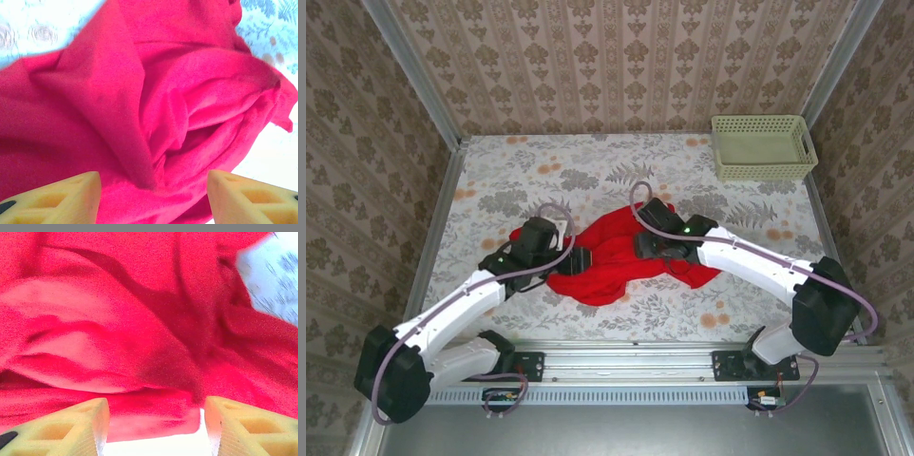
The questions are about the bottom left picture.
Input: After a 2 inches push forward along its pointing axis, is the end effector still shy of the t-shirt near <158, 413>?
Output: No
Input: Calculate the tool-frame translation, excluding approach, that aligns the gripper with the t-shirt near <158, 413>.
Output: Right by 0.1 inches, down by 1.6 inches
